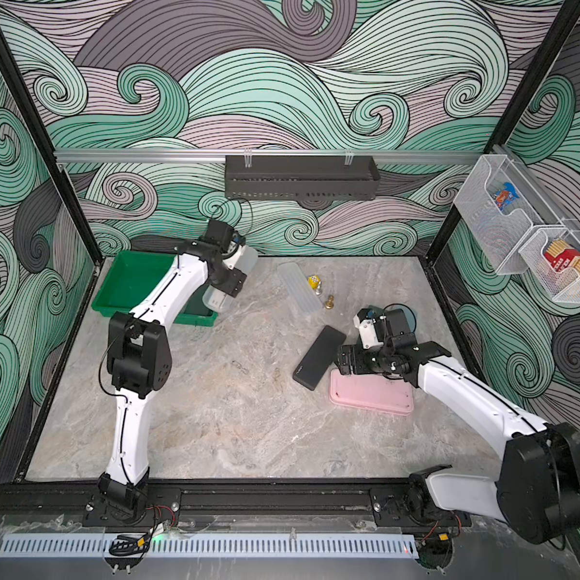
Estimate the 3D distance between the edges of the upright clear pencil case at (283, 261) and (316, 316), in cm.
23.1
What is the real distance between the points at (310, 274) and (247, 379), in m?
0.433
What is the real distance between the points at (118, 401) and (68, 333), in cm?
59.0
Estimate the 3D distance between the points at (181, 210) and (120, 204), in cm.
19.0
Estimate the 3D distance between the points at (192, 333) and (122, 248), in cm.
44.8
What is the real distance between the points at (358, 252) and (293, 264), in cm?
26.0
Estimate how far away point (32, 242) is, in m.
0.911
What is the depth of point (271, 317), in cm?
107.2
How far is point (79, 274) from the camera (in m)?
1.168
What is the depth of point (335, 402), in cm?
89.2
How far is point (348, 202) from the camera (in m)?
1.114
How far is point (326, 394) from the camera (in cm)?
91.6
